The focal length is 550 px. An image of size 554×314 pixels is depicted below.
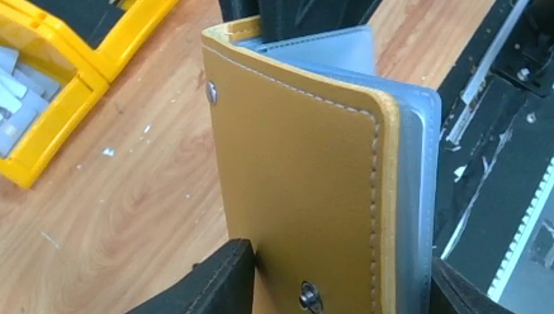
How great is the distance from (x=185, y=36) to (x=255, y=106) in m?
0.470

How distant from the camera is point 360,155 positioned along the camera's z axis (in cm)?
10.1

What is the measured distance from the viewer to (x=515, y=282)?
19.64 inches

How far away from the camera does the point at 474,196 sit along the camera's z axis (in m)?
0.530

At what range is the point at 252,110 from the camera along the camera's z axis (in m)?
0.137

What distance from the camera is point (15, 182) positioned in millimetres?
479

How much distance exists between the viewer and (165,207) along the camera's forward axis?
513 mm

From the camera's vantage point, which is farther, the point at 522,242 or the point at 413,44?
the point at 413,44

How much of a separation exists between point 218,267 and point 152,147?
0.420m

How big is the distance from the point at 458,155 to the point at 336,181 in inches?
18.61

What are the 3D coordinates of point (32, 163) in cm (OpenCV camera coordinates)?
(-20.4, 0.7, 48.6)

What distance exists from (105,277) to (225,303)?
0.403 metres

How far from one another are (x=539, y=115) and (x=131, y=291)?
44.9 centimetres

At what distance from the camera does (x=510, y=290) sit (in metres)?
0.496

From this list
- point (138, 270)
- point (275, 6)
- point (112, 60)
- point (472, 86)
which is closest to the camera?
point (275, 6)

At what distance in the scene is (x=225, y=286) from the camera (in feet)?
0.386

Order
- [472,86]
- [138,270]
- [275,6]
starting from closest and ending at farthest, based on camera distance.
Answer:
[275,6] → [138,270] → [472,86]

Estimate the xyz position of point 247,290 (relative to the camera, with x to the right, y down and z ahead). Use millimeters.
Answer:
(-7, 34, 140)

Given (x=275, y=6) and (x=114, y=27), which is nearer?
(x=275, y=6)

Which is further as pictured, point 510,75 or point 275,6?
point 510,75

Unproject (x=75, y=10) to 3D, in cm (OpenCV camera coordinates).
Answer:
(-19.0, -13.9, 55.7)

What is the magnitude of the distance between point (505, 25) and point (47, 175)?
0.506 metres

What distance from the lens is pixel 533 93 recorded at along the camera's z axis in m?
0.579
